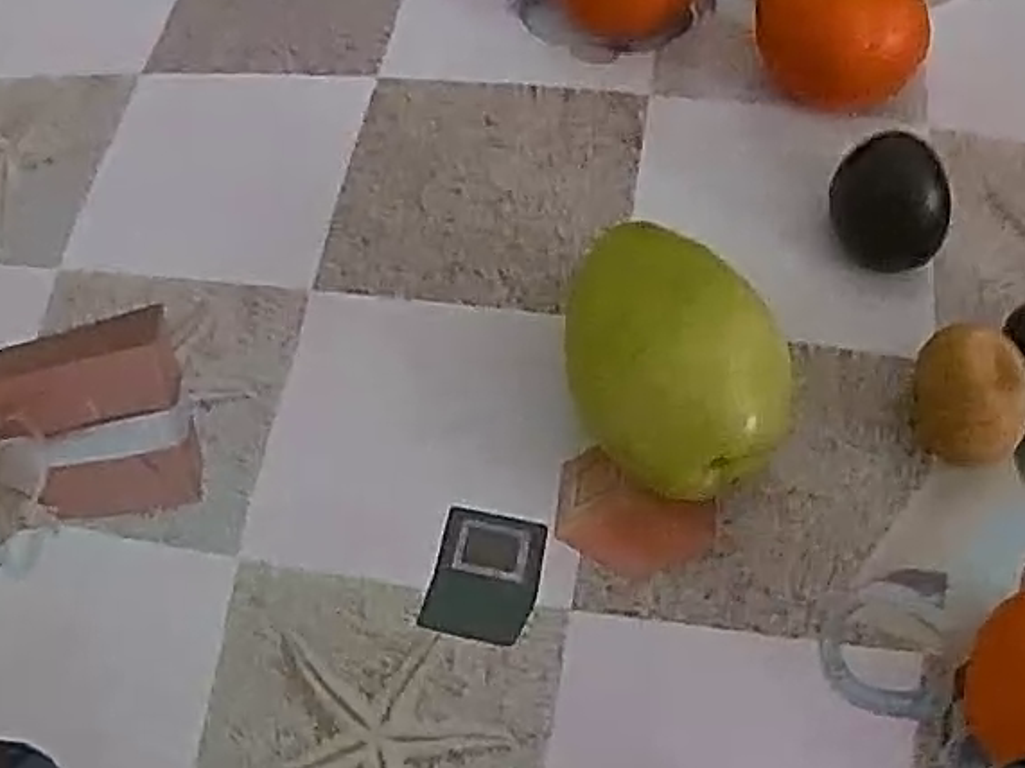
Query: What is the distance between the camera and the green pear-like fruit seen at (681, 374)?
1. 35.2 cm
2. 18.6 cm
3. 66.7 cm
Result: 2
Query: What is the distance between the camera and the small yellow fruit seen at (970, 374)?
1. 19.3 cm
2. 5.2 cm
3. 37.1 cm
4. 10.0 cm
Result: 1
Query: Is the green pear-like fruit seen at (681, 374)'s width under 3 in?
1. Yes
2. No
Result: 1
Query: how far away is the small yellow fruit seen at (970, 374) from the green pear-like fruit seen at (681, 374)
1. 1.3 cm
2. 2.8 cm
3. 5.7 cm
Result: 3
